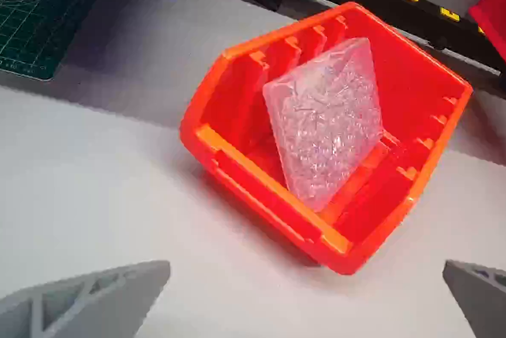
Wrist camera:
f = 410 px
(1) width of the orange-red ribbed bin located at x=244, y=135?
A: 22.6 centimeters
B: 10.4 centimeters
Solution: B
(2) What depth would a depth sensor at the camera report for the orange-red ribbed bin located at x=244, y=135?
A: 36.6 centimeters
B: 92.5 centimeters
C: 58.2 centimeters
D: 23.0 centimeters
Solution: D
